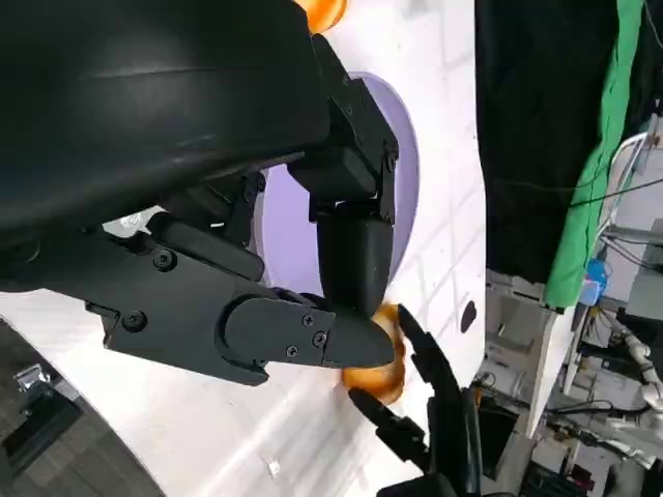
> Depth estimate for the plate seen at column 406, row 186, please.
Around 38.3 centimetres.
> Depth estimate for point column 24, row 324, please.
Around 17.7 centimetres.
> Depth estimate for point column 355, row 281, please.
Around 12.6 centimetres.
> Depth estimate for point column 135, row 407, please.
Around 23.0 centimetres.
